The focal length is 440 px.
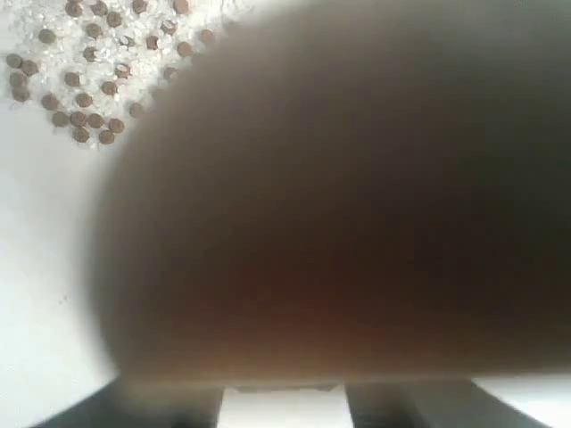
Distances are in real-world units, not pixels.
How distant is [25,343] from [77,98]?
0.437 feet

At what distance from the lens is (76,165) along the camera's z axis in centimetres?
23.8

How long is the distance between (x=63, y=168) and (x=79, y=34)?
0.072 m

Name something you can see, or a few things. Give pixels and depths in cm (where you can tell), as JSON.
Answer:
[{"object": "beans", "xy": [84, 100], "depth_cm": 23.6}, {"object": "brush", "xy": [340, 205]}]

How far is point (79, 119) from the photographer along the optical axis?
23.6 cm

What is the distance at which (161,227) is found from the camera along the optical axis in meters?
0.245

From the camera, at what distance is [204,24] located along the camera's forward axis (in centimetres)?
24.5

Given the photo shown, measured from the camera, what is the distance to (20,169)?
234mm

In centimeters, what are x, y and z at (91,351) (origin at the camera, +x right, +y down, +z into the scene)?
(-10.5, 8.4, 24.1)

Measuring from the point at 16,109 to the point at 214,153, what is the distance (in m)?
0.104

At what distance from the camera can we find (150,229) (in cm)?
24.4

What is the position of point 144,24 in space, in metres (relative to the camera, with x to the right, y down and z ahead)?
(-0.076, -0.093, 0.240)

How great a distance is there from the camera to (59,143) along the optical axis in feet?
0.775

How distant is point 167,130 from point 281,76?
71 mm

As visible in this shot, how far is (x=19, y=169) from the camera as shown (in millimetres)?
234
